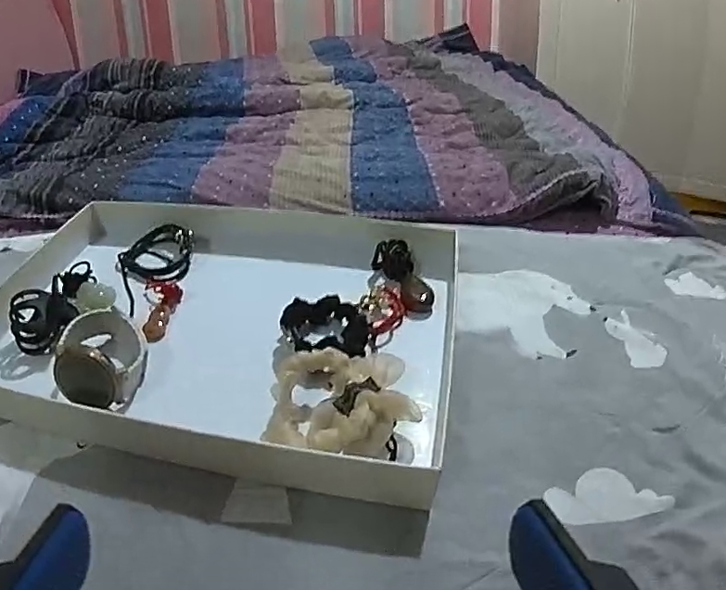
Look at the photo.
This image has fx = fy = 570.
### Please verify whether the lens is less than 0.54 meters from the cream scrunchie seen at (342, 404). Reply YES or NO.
YES

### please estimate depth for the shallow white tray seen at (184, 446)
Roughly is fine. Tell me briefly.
Looks like 0.3 meters.

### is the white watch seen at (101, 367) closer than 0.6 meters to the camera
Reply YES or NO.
YES

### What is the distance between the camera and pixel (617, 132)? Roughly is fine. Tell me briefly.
Roughly 2.3 meters from the viewpoint.

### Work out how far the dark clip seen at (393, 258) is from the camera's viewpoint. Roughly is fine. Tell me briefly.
About 0.4 meters.

